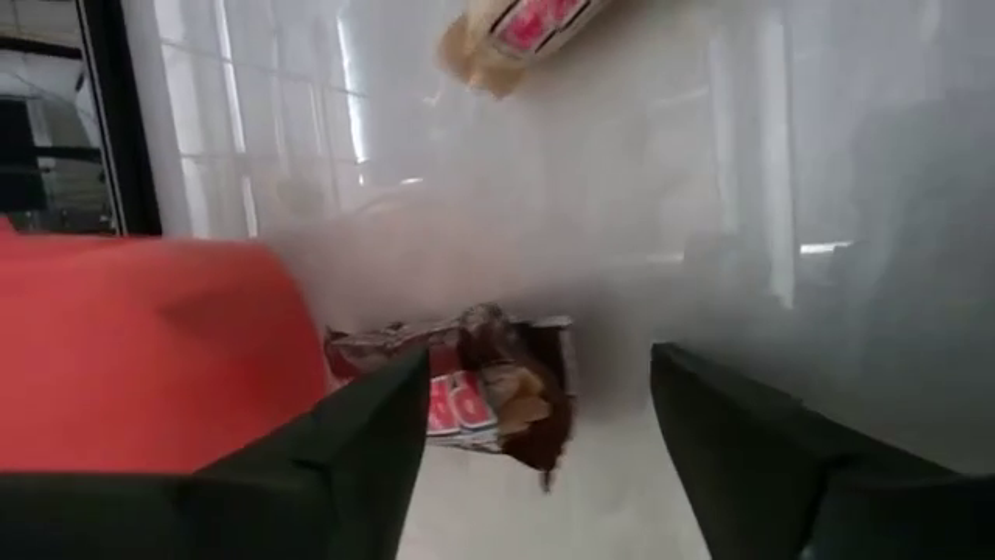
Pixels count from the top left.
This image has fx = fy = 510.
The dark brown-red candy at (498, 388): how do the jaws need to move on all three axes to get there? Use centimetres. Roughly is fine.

left by 1 cm, down by 1 cm and forward by 1 cm

